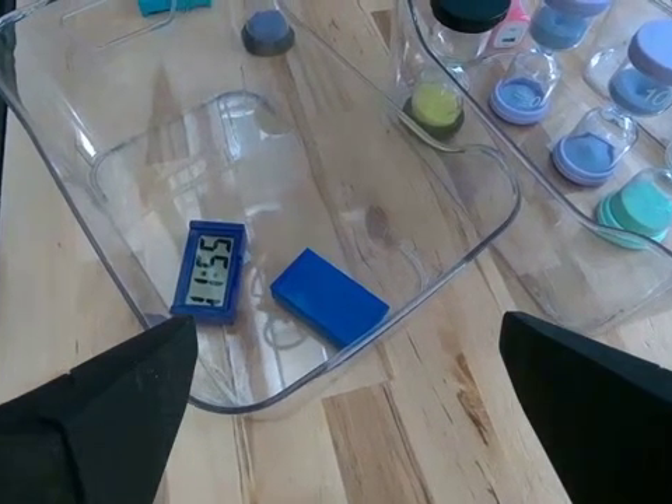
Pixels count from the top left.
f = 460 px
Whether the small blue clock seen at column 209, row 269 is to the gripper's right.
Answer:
No
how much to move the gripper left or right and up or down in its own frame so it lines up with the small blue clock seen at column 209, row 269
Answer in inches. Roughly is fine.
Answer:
Left by 3 inches / down by 2 inches
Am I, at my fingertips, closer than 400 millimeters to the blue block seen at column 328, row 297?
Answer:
Yes
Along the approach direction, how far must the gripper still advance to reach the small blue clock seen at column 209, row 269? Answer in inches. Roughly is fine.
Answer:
About 6 inches
